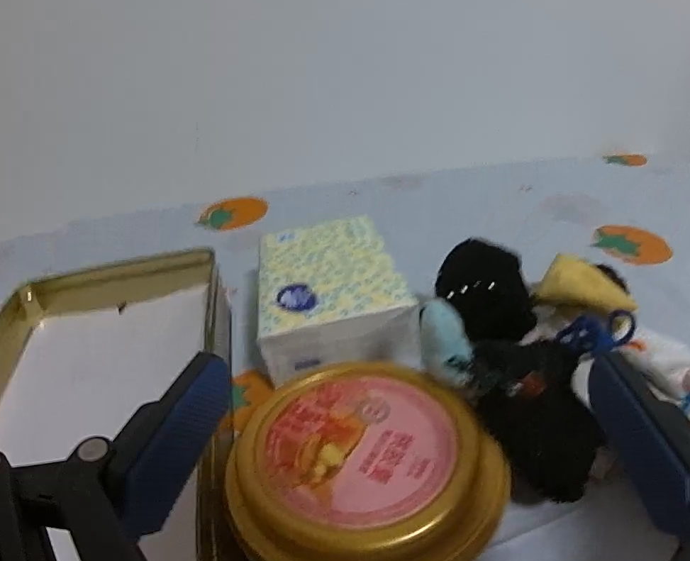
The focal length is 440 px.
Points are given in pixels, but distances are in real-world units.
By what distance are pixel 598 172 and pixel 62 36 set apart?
0.752m

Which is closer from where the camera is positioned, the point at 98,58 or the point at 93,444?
the point at 93,444

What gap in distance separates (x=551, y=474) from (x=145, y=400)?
0.220 meters

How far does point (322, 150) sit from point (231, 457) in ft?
1.450

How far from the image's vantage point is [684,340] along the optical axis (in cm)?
23.3

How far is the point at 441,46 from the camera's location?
47.7 centimetres

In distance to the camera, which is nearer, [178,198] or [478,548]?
[478,548]

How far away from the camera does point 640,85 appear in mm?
528

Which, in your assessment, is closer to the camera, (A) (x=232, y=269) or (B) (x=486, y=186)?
(A) (x=232, y=269)

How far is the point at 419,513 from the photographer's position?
4.93 inches

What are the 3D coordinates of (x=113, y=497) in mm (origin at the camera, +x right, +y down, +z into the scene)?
(-45, 42, 67)

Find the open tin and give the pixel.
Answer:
(30,315)

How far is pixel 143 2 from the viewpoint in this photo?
0.401 meters

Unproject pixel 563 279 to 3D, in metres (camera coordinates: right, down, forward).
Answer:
(0.127, 0.002, 0.234)

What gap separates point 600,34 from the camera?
1.576ft

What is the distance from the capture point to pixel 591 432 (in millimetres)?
161

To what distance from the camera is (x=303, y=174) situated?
545 millimetres

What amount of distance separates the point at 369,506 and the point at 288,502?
2.7cm
